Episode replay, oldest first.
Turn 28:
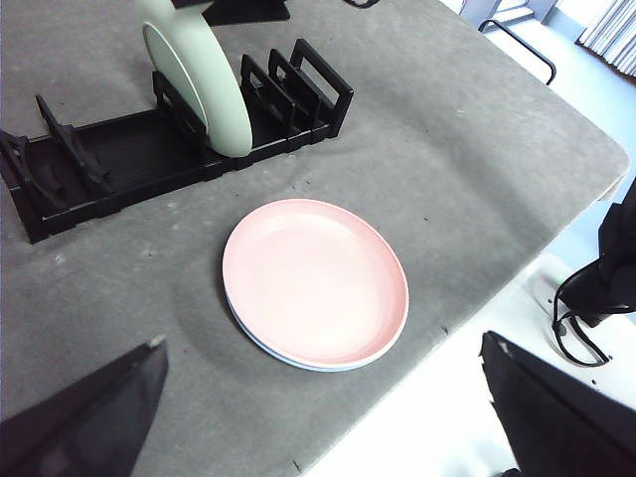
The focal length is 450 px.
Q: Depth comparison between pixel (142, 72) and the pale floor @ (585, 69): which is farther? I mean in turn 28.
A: The pale floor @ (585, 69) is deeper.
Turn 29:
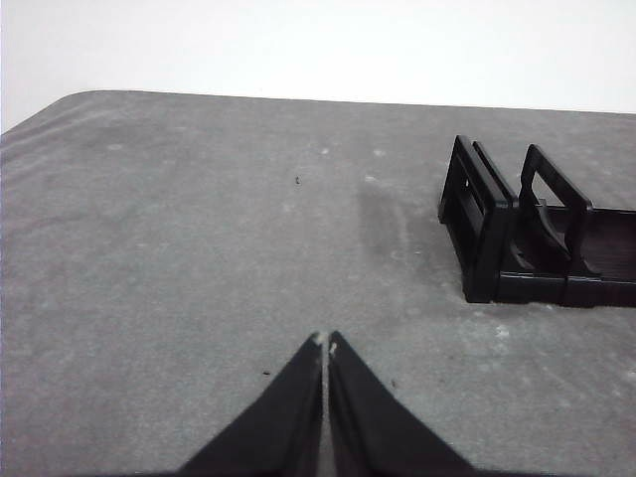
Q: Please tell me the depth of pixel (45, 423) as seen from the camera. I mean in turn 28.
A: The depth is 3.2in.
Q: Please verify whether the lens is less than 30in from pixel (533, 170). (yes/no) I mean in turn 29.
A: Yes
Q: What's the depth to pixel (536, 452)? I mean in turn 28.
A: Roughly 3.8in.
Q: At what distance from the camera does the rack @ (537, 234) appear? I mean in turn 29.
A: Looks like 14.4in.
